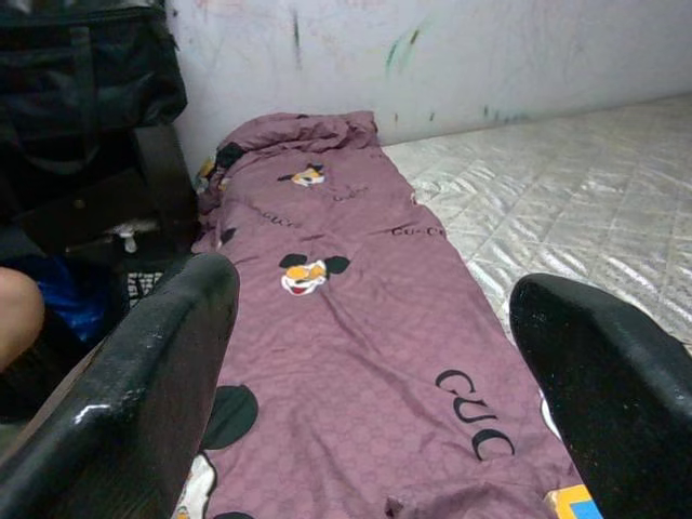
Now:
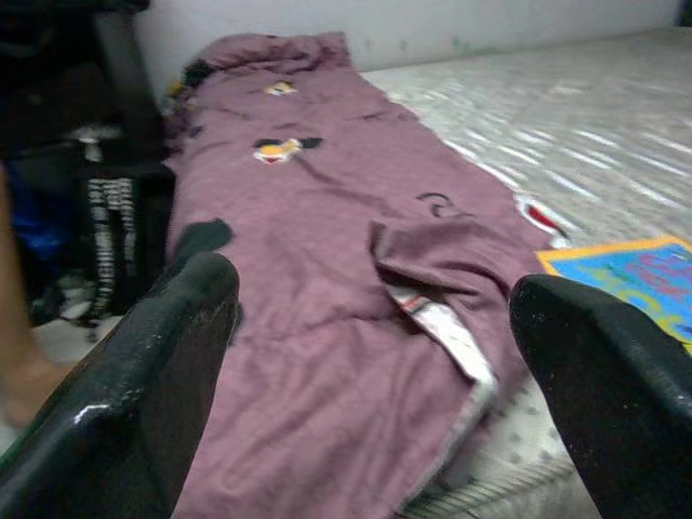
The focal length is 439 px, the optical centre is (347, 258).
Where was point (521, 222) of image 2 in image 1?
[545, 431]
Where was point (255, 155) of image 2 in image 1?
[282, 280]
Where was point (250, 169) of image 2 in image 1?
[276, 302]
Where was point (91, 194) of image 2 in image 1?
[129, 287]
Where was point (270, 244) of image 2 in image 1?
[293, 433]
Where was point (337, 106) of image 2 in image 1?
[364, 210]
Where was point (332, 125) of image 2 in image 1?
[358, 240]
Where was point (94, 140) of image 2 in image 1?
[132, 233]
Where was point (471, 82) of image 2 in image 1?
[501, 168]
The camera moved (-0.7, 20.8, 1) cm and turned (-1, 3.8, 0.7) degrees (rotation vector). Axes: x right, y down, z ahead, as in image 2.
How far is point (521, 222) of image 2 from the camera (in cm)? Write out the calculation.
Same point in image 1: (545, 431)
Lens distortion: small
Without the rotation = (545, 431) rotated by (1, -3.8, -0.7) degrees = (512, 416)
Disparity in y = 416 - 222 = 194 px
Pixels from centre = 416 - 258 = 158 px
Depth = (focal length × move down - pixels from centre × move ahead) / disparity = (439 × 20.8 - 158 × 1) / 194 = (9131.2 - 158) / 194 = 8973.2 / 194 = 46.3 cm
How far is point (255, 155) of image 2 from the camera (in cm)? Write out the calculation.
Same point in image 1: (282, 280)
Lens distortion: small
Without the rotation = (282, 280) rotated by (1, -3.8, -0.7) degrees = (252, 274)
Disparity in y = 274 - 155 = 119 px
Pixels from centre = 274 - 258 = 16 px
Depth = (focal length × move down - pixels from centre × move ahead) / disparity = (439 × 20.8 - 16 × 1) / 119 = (9131.2 - 16) / 119 = 9115.2 / 119 = 76.6 cm
